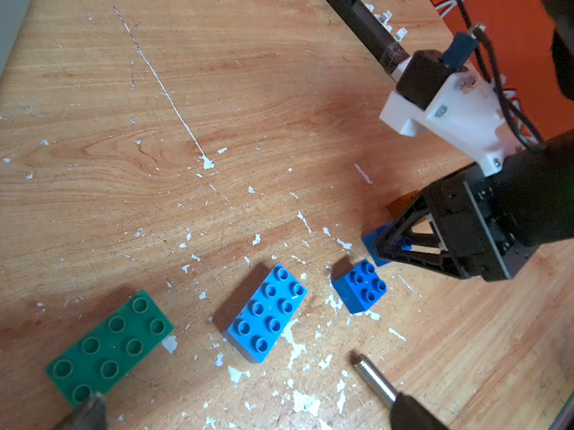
Of the two upright gridlines in a rule-of-thirds overlay, which one, right or left, is closer to the green brick at pixel [85, 371]?
Left.
If the arm must stay on the far side of the light blue brick at pixel [253, 333] from the green brick at pixel [85, 371], which side of the light blue brick at pixel [253, 333] should it be on, right or left?
Right.
